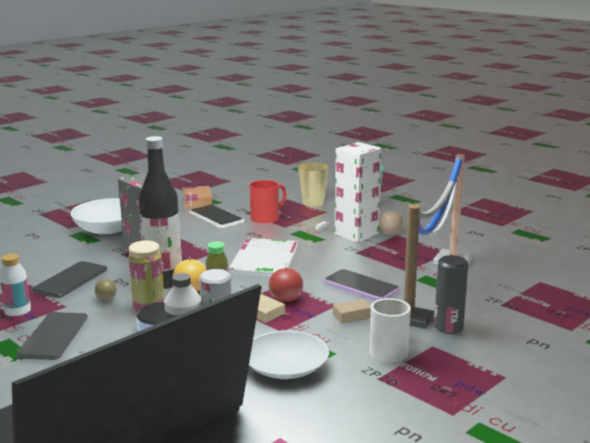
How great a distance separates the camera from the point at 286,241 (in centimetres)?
182.6

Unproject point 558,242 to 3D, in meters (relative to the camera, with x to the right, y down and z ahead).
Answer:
(0.600, 0.047, 1.838)

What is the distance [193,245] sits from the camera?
1836 millimetres

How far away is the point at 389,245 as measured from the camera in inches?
71.79

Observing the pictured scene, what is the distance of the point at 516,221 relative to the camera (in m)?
1.967

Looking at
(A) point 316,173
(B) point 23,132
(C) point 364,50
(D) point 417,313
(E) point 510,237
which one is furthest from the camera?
(C) point 364,50

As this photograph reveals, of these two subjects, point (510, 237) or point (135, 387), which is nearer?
point (135, 387)

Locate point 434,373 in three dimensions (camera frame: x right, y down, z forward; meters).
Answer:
(0.228, 0.248, 1.316)

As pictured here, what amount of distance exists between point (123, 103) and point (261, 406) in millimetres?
2226

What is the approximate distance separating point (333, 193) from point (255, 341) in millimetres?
867

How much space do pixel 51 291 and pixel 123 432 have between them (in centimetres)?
62.1

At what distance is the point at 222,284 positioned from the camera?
134.2 cm

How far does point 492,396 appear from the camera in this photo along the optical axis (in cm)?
125.2

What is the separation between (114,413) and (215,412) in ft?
0.647

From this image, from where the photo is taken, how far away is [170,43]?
4738 mm

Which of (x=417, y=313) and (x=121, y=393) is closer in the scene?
(x=121, y=393)

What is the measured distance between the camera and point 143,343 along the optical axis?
991mm
